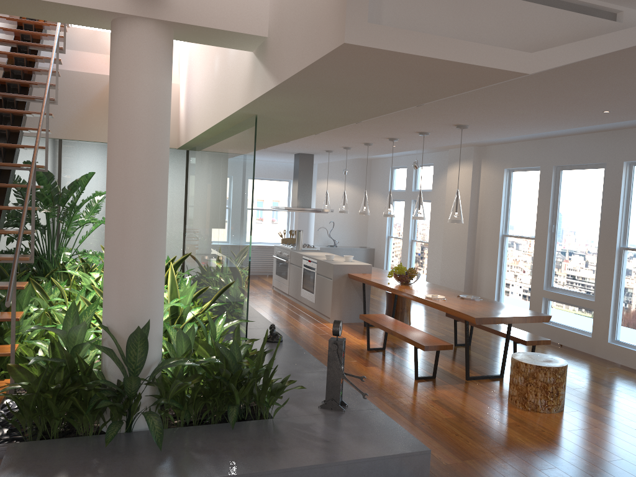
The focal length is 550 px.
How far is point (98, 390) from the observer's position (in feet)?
9.72

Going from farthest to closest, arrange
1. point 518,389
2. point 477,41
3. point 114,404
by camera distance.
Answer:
point 518,389 > point 114,404 > point 477,41

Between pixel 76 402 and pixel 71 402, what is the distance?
0.08 m

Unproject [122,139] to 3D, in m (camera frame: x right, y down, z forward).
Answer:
(-1.03, -0.52, 2.91)

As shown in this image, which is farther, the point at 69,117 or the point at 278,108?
the point at 69,117

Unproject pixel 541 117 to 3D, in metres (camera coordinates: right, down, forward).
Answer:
(1.97, -1.07, 4.86)

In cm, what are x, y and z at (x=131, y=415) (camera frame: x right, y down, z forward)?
(-99, 94, 293)

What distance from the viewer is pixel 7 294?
2959mm

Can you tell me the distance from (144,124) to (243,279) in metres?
1.54

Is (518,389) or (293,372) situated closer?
(293,372)

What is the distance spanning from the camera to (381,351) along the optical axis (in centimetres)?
635

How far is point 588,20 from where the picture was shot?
2643 millimetres

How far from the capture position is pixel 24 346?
356 cm

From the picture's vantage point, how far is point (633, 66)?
3114mm

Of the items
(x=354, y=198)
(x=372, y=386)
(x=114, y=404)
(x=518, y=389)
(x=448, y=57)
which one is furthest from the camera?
(x=354, y=198)

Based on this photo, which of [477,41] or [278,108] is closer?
[477,41]

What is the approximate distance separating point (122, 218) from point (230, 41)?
3.97ft

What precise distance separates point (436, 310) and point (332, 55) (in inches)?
290

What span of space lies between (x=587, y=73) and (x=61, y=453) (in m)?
3.58

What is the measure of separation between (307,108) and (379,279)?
4.04m

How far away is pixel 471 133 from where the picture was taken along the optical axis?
6.09 metres

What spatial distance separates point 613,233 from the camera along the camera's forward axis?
6473 millimetres

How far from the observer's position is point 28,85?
5.33 metres
